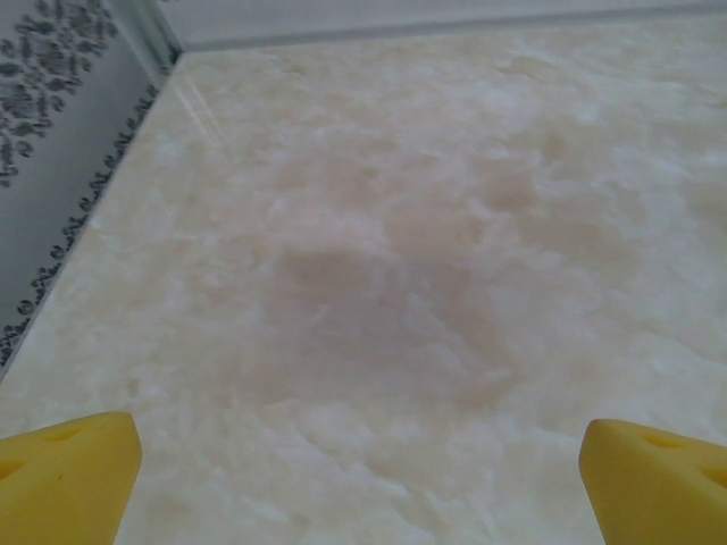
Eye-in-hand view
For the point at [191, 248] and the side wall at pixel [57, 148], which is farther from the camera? The side wall at pixel [57, 148] sits farther back.
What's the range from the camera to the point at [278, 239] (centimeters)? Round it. The depth is 34 cm.
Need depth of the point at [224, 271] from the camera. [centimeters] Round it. Looks like 34 cm.
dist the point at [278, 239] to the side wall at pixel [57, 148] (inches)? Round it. About 10 in, straight-line.
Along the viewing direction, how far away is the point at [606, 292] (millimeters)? I'd estimate 273 mm.
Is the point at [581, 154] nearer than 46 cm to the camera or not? Yes.
